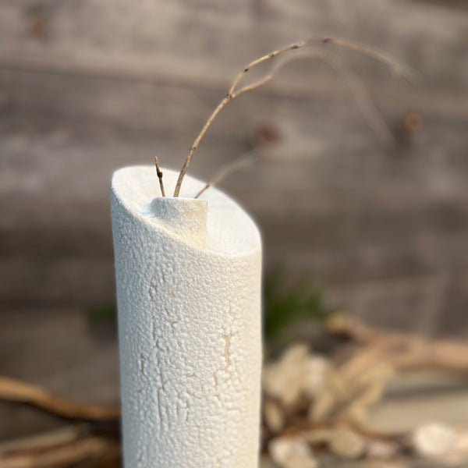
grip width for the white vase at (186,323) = 3 in.
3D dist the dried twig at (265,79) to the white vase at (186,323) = 5 in.
